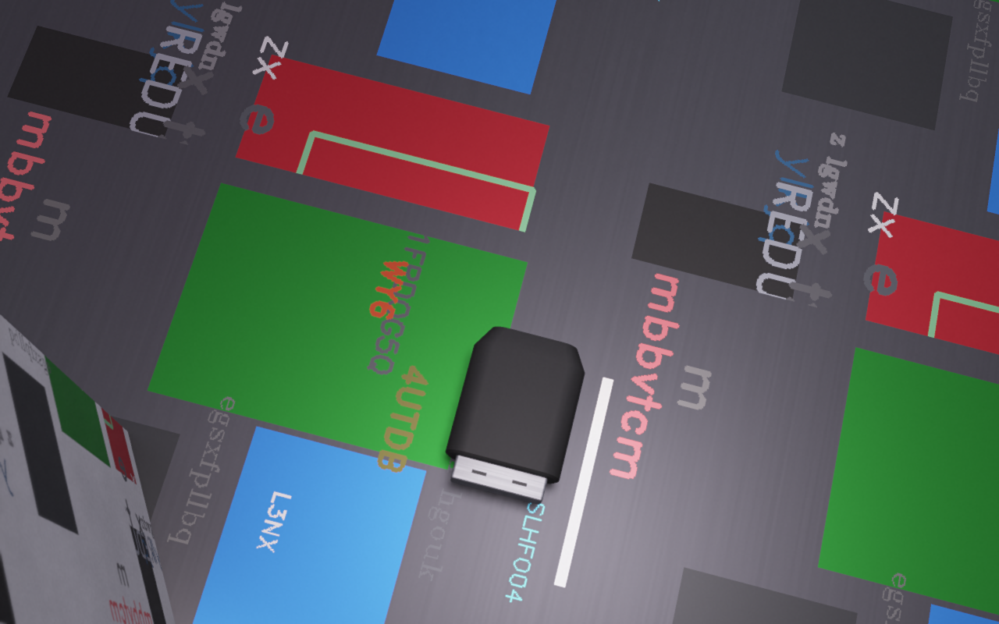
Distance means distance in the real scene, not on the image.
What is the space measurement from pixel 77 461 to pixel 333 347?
96 millimetres

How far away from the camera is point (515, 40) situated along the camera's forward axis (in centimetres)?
38.0

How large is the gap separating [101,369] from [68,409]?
0.241ft

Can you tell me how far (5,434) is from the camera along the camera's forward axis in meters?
0.215

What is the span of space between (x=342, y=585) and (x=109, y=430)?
0.237ft

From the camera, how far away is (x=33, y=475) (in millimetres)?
225

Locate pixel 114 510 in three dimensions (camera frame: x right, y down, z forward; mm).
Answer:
(-89, 46, 288)

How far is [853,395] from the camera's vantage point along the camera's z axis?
35.2 cm

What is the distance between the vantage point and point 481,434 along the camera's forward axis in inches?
12.95

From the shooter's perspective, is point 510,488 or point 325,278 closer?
point 510,488

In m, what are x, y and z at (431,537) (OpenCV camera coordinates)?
(-0.018, 0.060, 0.333)

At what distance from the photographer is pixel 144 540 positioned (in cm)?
31.4

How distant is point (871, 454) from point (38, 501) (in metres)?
0.223

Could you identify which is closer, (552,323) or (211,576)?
(211,576)

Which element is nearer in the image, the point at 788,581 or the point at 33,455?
the point at 33,455

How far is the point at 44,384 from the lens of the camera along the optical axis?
0.838 ft

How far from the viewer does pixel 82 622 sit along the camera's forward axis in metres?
0.229
